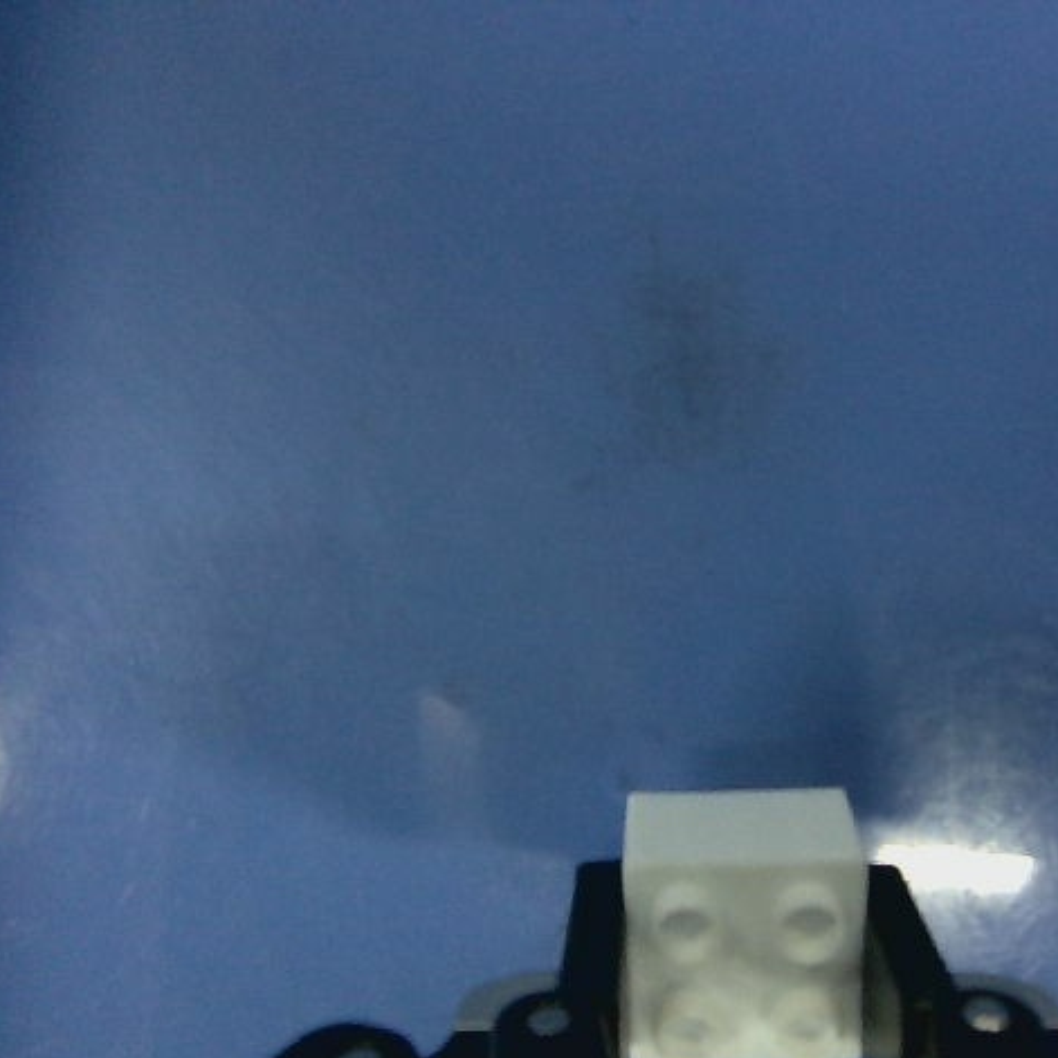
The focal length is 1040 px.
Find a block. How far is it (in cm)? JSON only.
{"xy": [744, 881], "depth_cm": 13.6}
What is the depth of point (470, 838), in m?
0.169
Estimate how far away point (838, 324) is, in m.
0.162
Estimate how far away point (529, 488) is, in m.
0.163
